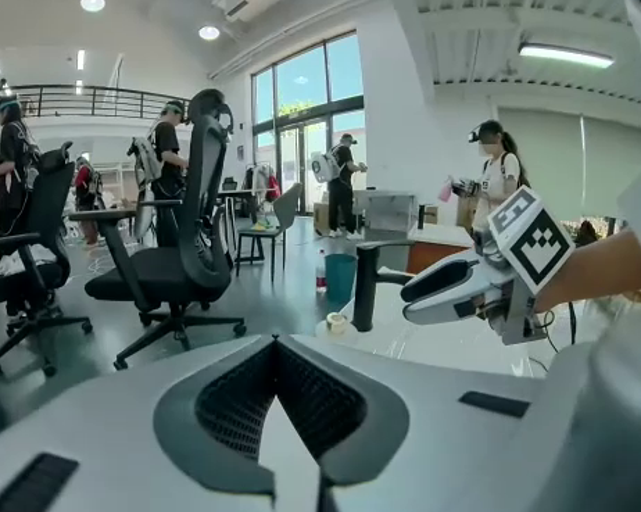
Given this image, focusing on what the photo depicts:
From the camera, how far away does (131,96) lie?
2.69 metres

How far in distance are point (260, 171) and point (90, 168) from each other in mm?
3693

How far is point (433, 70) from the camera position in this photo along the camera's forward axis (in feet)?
7.55

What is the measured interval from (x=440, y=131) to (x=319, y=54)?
10.534 feet

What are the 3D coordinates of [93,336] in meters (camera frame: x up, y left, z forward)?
(-0.510, 1.228, 0.723)

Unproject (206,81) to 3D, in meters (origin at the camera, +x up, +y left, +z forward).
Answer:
(5.012, 3.064, 4.140)

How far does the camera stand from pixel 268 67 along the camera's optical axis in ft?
13.64

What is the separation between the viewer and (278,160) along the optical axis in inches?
195.86

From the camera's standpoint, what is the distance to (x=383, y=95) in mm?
3160

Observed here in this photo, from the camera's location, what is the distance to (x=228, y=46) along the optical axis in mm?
3780

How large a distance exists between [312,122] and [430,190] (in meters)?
2.94

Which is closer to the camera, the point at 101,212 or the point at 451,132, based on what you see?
the point at 101,212

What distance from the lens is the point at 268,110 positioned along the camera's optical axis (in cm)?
463.0

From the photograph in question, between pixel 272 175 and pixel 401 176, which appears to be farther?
pixel 272 175

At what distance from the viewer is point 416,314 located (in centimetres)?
21.3

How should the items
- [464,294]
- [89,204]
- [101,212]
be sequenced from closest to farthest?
[464,294]
[101,212]
[89,204]

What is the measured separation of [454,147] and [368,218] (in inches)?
74.65
